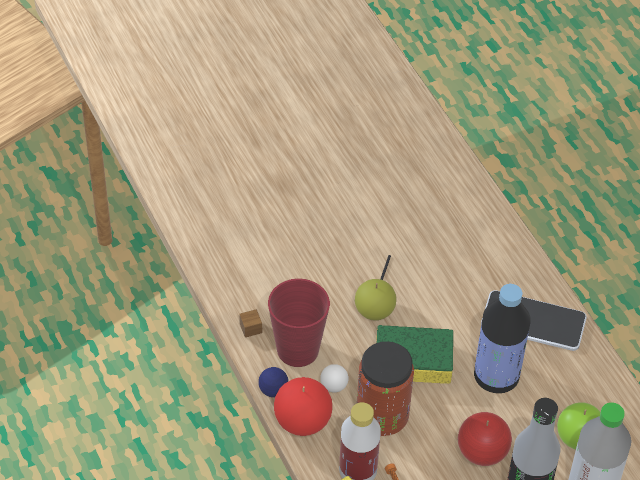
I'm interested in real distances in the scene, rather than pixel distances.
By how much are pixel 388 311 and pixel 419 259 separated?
0.137m

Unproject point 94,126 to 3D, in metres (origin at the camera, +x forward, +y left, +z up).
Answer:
(3.226, 0.415, 0.209)

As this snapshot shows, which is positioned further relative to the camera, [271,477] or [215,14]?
[271,477]

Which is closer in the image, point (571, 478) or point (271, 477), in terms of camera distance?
point (571, 478)

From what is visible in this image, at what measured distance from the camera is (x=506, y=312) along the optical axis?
93.61 inches

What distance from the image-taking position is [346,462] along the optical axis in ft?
7.755

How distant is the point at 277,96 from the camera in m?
2.854

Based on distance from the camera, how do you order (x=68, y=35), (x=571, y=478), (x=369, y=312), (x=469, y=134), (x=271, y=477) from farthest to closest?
(x=469, y=134), (x=271, y=477), (x=68, y=35), (x=369, y=312), (x=571, y=478)

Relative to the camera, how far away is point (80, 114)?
12.202ft

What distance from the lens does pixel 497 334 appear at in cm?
239.4

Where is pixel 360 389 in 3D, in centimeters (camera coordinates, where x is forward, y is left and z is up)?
(239.4, -5.5, -20.4)

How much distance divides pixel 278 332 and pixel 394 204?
0.361 metres

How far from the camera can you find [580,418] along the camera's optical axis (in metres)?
2.403

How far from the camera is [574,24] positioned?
12.869 ft

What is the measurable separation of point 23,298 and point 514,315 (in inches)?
52.37

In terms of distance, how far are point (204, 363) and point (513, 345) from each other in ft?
3.410

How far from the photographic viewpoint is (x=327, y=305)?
245.1 centimetres
